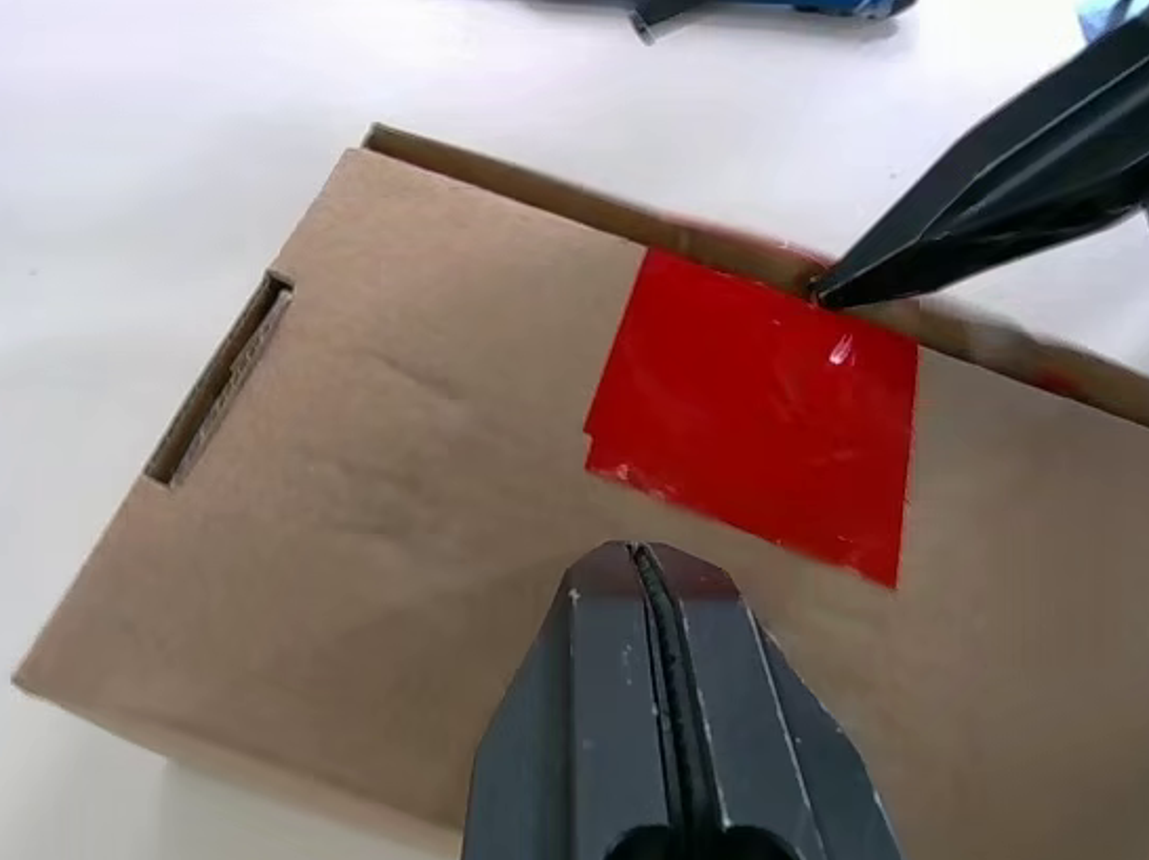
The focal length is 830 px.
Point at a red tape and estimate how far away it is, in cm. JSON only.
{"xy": [764, 406], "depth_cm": 11.5}
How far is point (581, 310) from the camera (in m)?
0.117
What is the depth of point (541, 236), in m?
0.120
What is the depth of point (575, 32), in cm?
21.3
